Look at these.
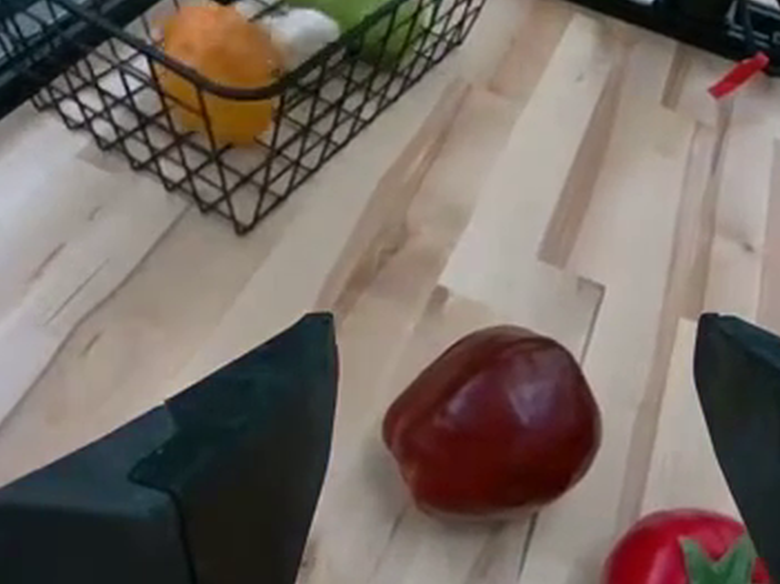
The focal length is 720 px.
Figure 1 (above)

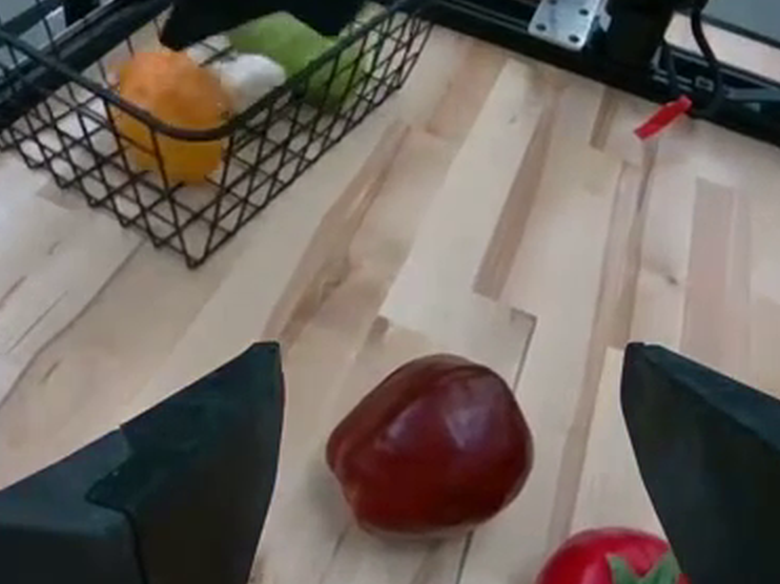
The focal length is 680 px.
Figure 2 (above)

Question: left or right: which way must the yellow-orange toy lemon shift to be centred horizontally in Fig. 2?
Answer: right

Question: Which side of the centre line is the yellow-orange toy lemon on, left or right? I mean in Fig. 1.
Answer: left

